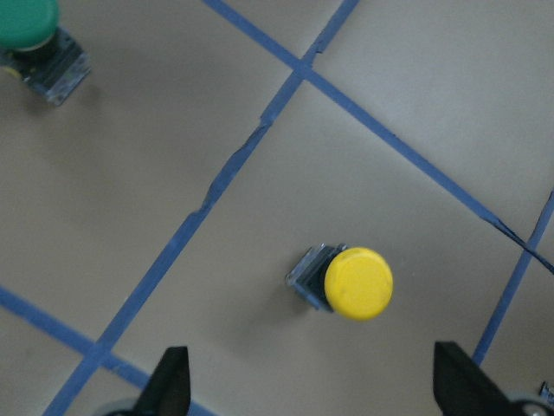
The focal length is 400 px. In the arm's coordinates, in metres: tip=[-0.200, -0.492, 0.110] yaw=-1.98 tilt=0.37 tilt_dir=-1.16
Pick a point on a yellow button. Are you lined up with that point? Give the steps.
Yellow button: pixel (358, 276)
Where the gripper would land: (253, 322)
Offset right in the image ≈ 0.041 m
Offset up in the image ≈ 0.030 m
Image right, in the arm's axes = (cos(yaw), sin(yaw)) = (cos(-1.98), sin(-1.98)) = (-0.398, -0.917)
Image up, in the arm's axes = (-sin(yaw), cos(yaw)) = (0.917, -0.398)
Move = offset right · image right + offset up · image up = 0.041 · (-0.398, -0.917) + 0.030 · (0.917, -0.398) = (0.011, -0.050) m
Goal = tip + move = (-0.200, -0.492) + (0.011, -0.050) = (-0.189, -0.542) m
Distance to move = √(0.011² + (-0.050)²) = 0.051 m
Lined up (within 0.02 m)? 0.051 ≥ 0.02, so no
